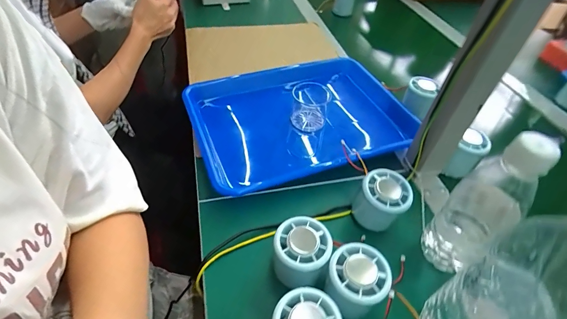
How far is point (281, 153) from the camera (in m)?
0.472
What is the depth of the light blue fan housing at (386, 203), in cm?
37.5
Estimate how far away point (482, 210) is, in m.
0.284
